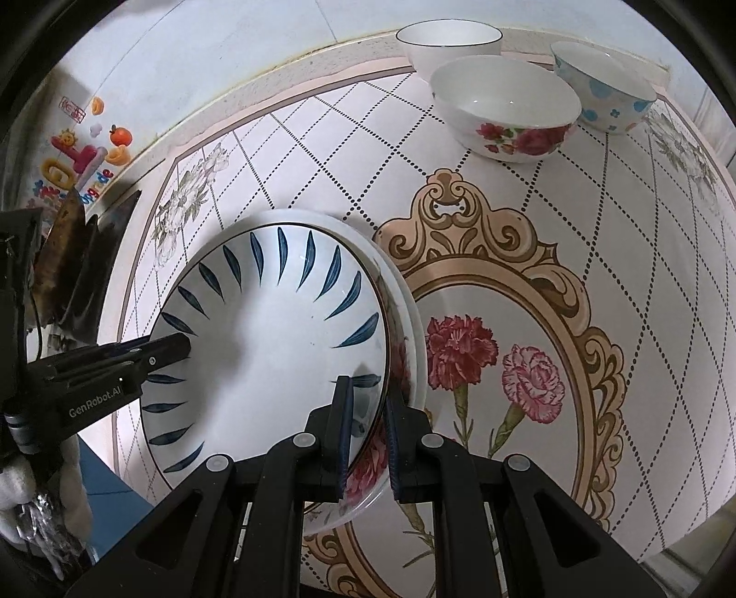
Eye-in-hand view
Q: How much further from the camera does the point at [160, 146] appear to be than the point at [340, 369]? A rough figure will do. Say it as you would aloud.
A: Nine inches.
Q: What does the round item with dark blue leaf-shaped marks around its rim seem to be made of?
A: It seems to be made of glazed ceramic.
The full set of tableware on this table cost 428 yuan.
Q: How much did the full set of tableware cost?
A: 428 yuan
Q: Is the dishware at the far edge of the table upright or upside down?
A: It is standing upright with the open side facing up.
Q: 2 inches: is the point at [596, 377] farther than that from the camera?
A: Yes.
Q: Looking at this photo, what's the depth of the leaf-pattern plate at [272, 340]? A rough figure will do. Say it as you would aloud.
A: Seven inches.
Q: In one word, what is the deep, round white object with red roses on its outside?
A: Bowl
